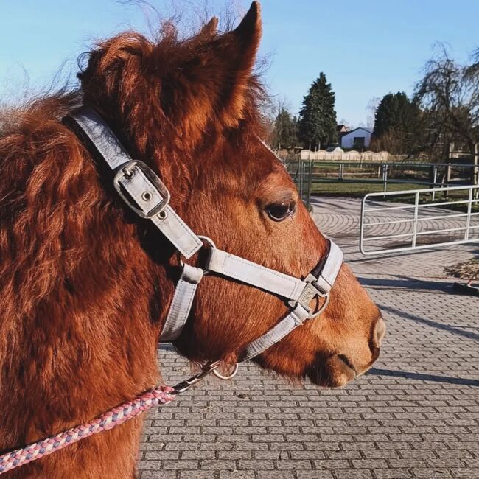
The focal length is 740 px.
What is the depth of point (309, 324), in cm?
102.6
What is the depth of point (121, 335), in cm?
87.2
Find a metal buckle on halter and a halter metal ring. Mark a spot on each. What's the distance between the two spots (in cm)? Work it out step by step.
Metal buckle on halter: pixel (146, 193), depth ≈ 84.5 cm
Halter metal ring: pixel (204, 241), depth ≈ 89.0 cm
Gap across the image ≈ 8.5 cm
Depth gap = 89.0 − 84.5 = 4.5 cm
Total distance = √(gap across the image² + depth gap²) = √(8.5² + 4.5²) = 9.6 cm
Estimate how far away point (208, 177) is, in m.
0.893
